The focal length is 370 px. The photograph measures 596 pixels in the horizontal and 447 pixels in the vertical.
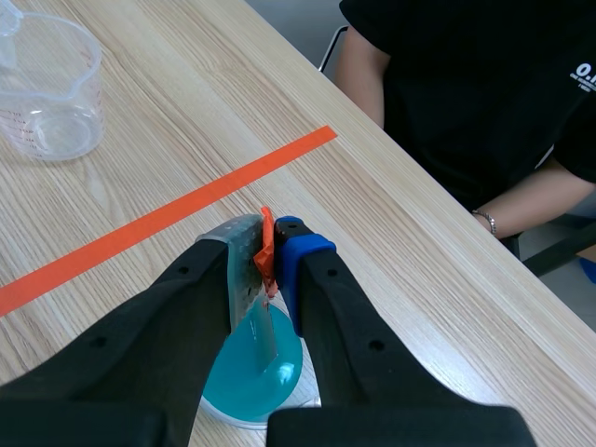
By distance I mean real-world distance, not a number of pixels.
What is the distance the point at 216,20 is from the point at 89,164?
277 mm

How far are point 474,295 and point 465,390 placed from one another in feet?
0.316

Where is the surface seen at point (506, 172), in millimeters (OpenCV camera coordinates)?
(319, -77, 569)

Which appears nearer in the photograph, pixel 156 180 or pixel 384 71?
pixel 156 180

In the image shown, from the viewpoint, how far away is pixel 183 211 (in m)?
0.327

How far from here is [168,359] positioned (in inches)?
2.94

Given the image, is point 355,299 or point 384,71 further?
point 384,71

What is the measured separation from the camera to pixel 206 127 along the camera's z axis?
0.383 meters

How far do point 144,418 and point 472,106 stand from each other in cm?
58.5

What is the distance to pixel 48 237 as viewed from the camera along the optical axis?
0.928ft

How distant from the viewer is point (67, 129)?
0.280m

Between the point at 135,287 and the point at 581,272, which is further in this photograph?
the point at 581,272

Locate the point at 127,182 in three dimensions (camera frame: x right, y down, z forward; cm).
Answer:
(-15.9, -3.5, 32.6)

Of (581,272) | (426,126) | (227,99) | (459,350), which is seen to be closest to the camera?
(459,350)

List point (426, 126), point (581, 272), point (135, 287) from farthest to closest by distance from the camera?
point (581, 272)
point (426, 126)
point (135, 287)

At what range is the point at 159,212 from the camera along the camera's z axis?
32.0 centimetres

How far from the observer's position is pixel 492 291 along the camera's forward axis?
378 mm

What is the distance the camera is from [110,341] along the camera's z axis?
6.3cm

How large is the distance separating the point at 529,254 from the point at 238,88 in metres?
1.479

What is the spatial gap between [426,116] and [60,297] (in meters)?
0.517

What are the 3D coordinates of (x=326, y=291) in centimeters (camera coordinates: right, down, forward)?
(0.5, 1.6, 8.2)

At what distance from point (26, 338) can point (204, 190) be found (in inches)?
6.91

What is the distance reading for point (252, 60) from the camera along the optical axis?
45.7cm
